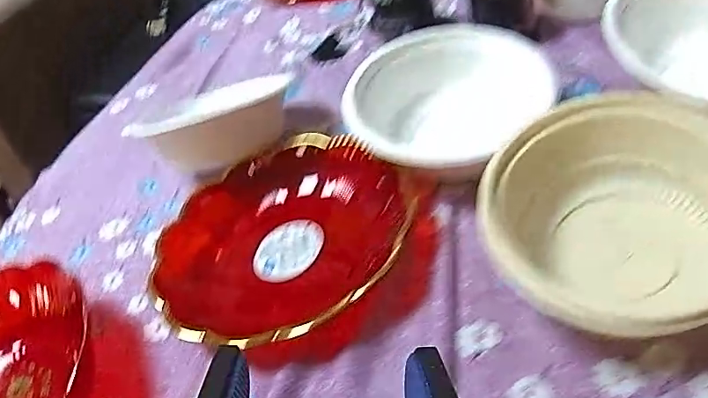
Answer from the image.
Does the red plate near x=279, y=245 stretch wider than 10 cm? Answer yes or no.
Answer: Yes
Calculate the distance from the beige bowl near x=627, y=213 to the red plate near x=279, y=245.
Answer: The straight-line distance between the beige bowl near x=627, y=213 and the red plate near x=279, y=245 is 20.8 cm.
